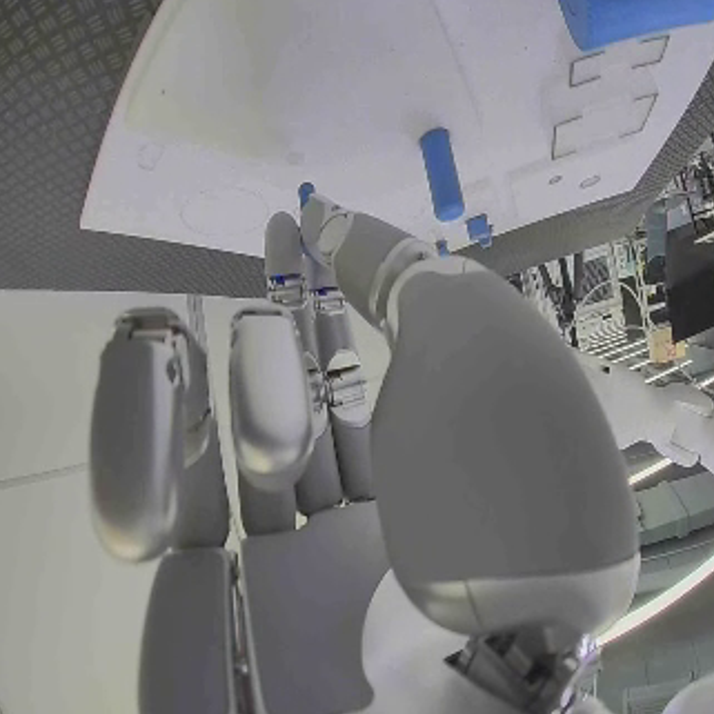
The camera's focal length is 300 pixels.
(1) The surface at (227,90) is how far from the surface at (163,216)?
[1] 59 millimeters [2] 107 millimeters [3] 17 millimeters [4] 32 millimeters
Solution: 2
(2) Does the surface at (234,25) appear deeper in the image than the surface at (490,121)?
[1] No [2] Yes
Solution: 1
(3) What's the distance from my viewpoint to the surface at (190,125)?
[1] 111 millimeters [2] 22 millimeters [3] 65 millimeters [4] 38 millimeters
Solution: 1
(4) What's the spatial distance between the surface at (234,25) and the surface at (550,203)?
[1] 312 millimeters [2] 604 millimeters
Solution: 1
